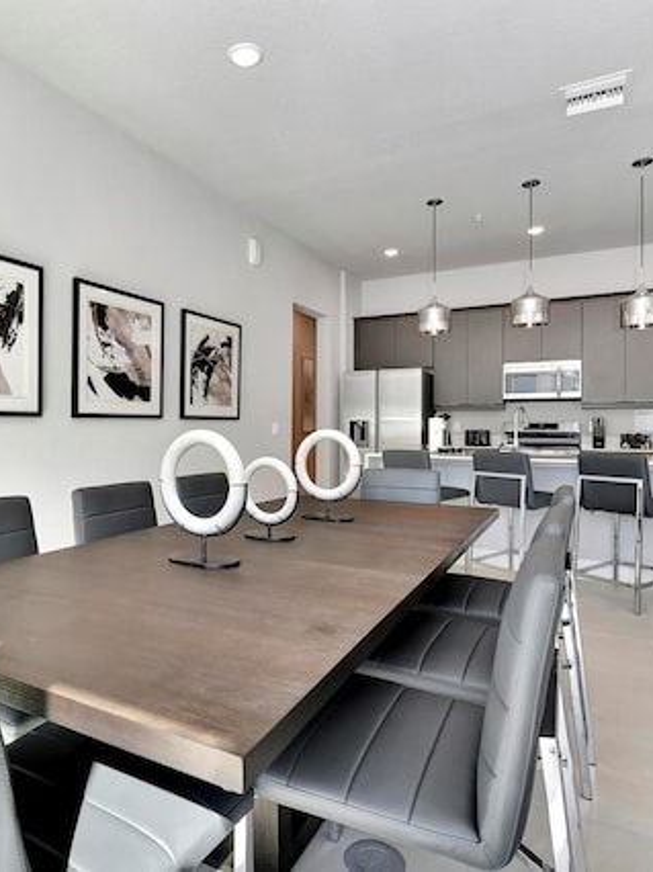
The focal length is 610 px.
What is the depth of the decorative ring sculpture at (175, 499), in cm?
155.4
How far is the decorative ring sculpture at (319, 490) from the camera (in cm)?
233.0
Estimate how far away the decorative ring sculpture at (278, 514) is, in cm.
195.6
